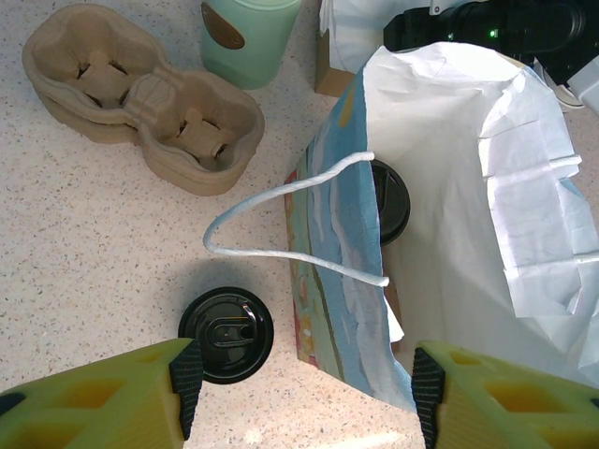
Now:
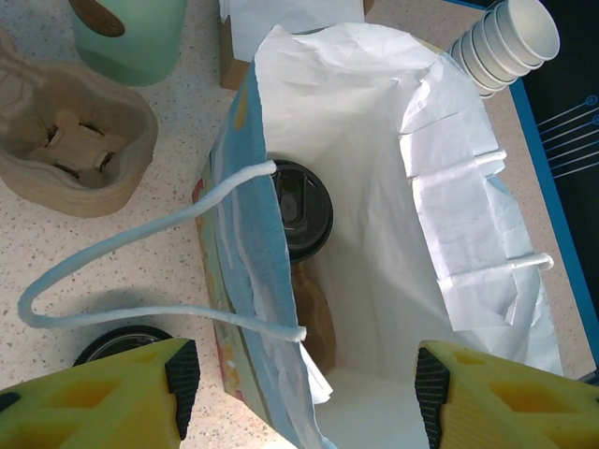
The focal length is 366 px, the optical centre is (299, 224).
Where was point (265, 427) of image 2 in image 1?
[330, 395]
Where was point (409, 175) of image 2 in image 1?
[485, 175]
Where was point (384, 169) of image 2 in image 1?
[462, 170]
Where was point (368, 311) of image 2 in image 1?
[435, 301]
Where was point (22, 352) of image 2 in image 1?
[146, 298]
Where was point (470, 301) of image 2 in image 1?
[534, 291]
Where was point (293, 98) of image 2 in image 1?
[385, 104]
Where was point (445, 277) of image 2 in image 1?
[512, 268]
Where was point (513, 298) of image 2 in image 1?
[576, 291]
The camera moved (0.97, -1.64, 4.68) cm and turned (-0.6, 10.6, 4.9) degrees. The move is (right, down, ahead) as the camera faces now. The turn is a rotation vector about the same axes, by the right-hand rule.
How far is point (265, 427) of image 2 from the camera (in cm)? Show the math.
Match in image 1: (330, 395)
Lens distortion: small
With the camera's turn undone = (330, 395) rotated by (0.6, -10.6, -4.9) degrees = (276, 390)
Parallax in y = 390 − 427 = -37 px
Pixels from centre = 390 − 224 = 166 px
Depth = (focal length × move down − pixels from centre × move ahead) / parallax = (366 × (-1.64) − 166 × 4.68) / (-37) = (-600.24 − 776.88) / (-37) = -1377.12 / (-37) = 37.2 cm
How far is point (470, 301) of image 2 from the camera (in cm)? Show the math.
Match in image 1: (534, 291)
Lens distortion: small
With the camera's turn undone = (534, 291) rotated by (0.6, -10.6, -4.9) degrees = (452, 265)
Parallax in y = 265 − 301 = -36 px
Pixels from centre = 265 − 224 = 41 px
Depth = (focal length × move down − pixels from centre × move ahead) / parallax = (366 × (-1.64) − 41 × 4.68) / (-36) = (-600.24 − 191.88) / (-36) = -792.12 / (-36) = 22.0 cm
